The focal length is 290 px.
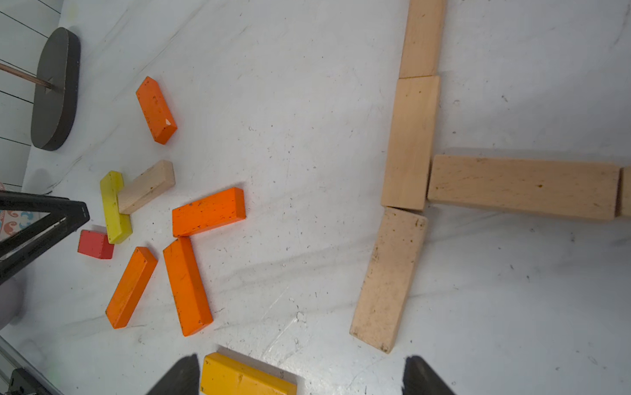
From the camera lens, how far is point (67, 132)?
0.473m

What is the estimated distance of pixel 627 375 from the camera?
156mm

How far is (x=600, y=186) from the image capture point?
164 millimetres

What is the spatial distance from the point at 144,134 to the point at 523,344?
438 mm

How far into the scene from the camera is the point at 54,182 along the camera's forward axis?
0.470m

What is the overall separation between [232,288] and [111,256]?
0.211 m

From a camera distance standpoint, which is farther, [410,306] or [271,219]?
[271,219]

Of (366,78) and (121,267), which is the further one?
(121,267)

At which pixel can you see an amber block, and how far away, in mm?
(250, 389), 228 mm

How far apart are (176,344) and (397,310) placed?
0.235m

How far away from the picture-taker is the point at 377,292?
7.93 inches

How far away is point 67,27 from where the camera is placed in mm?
553

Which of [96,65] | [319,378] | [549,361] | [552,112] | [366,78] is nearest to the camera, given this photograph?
[549,361]

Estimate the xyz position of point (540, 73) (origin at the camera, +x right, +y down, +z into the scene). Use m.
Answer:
(0.145, -0.074, 0.198)

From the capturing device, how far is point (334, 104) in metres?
0.260

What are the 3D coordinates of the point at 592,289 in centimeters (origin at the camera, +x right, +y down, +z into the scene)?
(15.3, 4.8, 16.8)

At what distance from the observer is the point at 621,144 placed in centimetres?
17.5

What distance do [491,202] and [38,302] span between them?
0.621 meters
